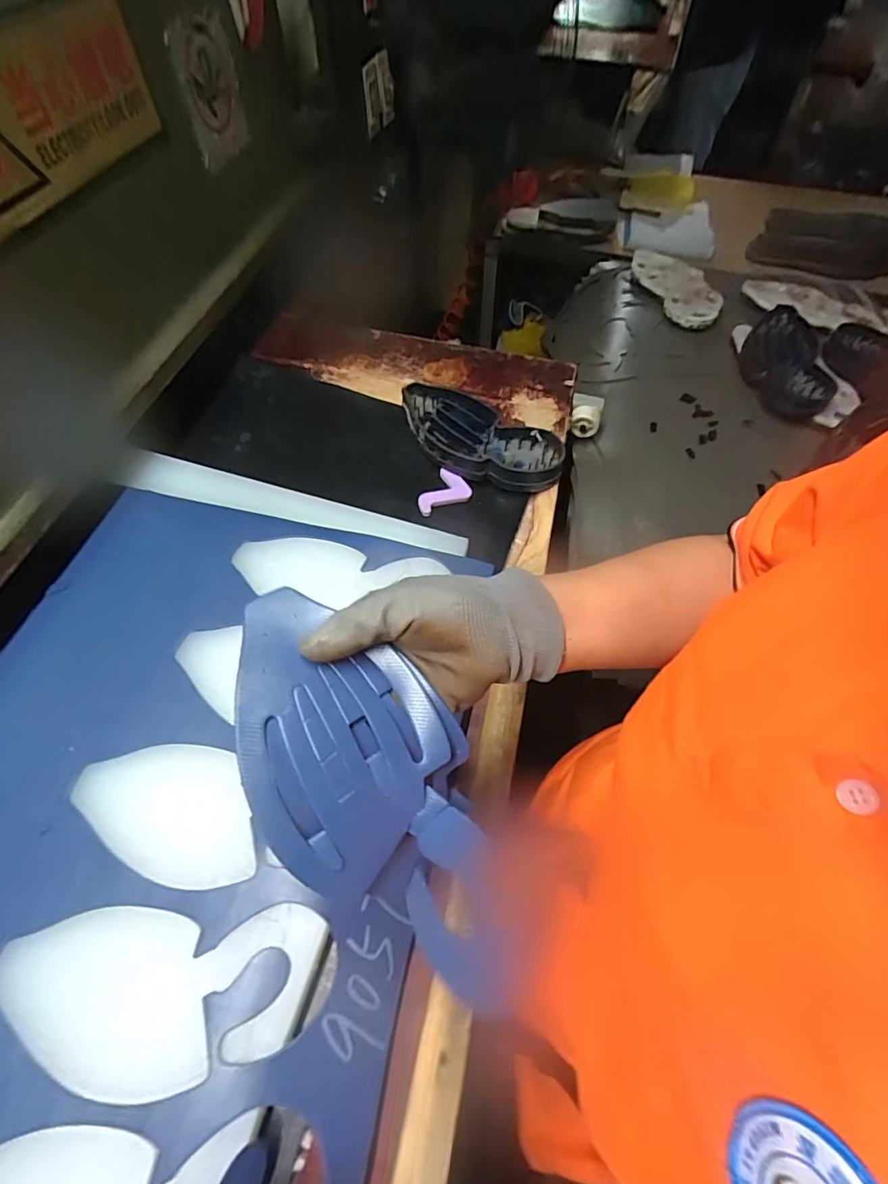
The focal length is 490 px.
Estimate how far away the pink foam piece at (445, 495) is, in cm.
59.5
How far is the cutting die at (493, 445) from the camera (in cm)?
62.5
